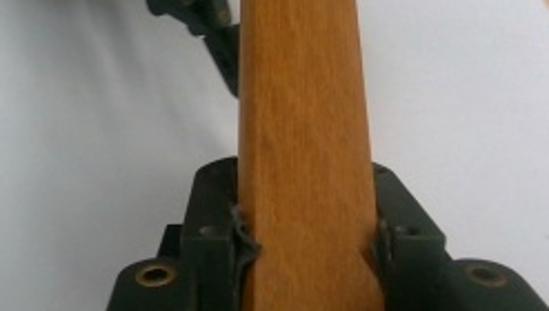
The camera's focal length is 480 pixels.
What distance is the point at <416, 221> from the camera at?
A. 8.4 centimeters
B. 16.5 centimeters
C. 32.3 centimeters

A

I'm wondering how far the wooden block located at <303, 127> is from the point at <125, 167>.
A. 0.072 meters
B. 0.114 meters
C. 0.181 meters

C

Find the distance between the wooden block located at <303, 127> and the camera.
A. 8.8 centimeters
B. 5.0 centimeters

A

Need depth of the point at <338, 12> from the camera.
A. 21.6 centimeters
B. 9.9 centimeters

B

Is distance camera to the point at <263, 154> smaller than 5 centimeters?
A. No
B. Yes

A

